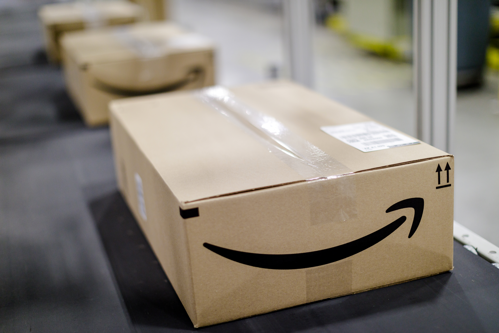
Q: Depth reading at the amazon smile logo at (324, 253)? In millimetres, please.
A: Somewhere near 983 mm.
Q: Along the viewing direction, how far away is the white shipping label at (368, 136)? In millimetres, please.
A: I'd say 1084 mm.
Q: depth from camera for the point at (216, 282)
In millimetres, please.
A: It's about 954 mm away.
Q: Say the depth of the point at (441, 275). In millimetres, please.
A: Depth: 1059 mm.
Q: Give me the range from the camera to the point at (261, 285). In millimetres, please.
A: Roughly 979 mm from the viewpoint.
